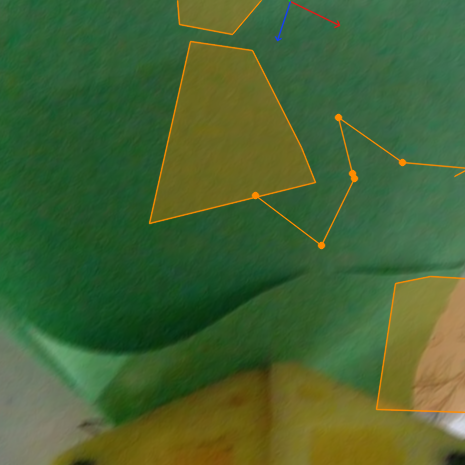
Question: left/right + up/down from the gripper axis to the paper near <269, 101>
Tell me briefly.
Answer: Jog 0.1 centimetres to the left and 5.1 centimetres up.

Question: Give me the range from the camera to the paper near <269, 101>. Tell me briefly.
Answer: 7.0 centimetres from the camera.

